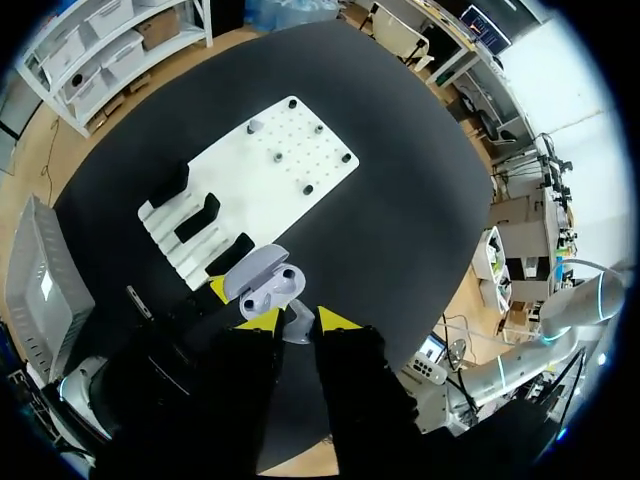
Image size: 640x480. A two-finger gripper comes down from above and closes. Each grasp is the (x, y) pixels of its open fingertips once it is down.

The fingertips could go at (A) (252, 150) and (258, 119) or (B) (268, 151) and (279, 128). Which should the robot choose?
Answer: A

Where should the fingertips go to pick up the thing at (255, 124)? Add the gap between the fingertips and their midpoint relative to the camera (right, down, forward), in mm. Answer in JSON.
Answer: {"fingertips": [[245, 142], [265, 125]], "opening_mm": 39, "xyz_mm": [-71, -138, 265]}

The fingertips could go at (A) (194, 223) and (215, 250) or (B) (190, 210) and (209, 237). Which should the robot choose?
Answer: B

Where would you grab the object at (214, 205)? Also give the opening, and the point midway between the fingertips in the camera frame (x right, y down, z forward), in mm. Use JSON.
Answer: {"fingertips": [[191, 208], [211, 234]], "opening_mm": 42, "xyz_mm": [-128, -14, 233]}

